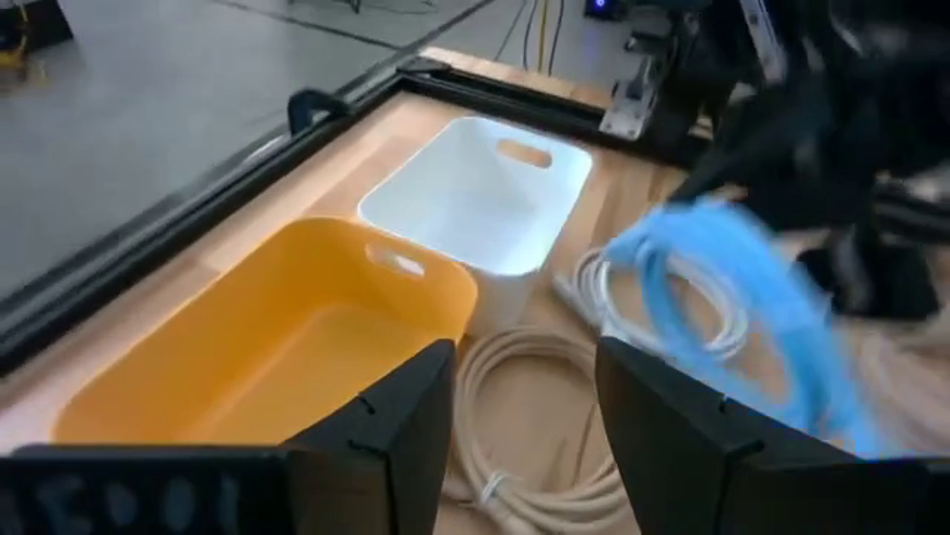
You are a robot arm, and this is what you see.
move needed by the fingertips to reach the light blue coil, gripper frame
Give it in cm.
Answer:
6.3 cm to the right, 1.4 cm up, 5.3 cm forward
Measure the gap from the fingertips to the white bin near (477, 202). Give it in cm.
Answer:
39.8 cm
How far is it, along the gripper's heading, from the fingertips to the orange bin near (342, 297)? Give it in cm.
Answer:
24.8 cm
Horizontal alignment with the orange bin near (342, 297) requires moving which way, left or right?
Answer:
left
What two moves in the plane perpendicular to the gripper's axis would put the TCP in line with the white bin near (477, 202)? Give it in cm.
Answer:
1.3 cm to the left, 4.8 cm down
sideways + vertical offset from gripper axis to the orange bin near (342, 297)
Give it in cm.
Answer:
11.7 cm to the left, 9.2 cm down
